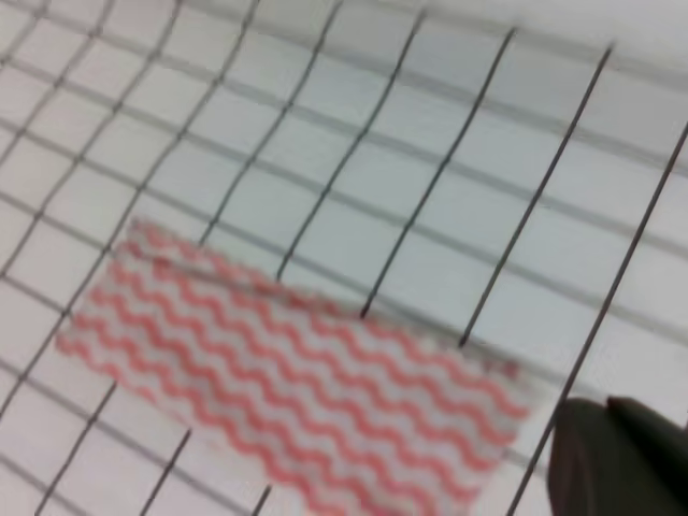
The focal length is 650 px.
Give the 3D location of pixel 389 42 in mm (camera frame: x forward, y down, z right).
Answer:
(356, -127, 31)

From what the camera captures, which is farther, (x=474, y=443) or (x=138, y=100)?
(x=138, y=100)

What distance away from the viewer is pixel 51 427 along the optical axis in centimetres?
33.0

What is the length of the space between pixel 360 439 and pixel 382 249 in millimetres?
91

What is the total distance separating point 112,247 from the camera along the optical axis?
0.348 m

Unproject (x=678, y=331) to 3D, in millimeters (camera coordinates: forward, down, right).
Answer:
(283, 23, 149)

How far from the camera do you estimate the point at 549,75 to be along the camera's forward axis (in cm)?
32.9

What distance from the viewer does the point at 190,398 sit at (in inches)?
12.37

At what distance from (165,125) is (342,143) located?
0.108m

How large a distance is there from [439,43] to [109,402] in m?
0.251

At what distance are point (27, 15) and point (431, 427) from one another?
363mm

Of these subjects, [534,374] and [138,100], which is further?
[138,100]

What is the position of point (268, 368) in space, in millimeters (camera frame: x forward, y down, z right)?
(313, 44, -31)

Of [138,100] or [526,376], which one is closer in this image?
[526,376]

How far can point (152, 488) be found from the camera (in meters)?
0.309

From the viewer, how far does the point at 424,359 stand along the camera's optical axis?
301 mm

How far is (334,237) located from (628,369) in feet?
0.481

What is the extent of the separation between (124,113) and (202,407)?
0.605 ft

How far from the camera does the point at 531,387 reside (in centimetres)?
28.8

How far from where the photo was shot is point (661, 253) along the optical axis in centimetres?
29.3

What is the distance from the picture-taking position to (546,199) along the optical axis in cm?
31.1
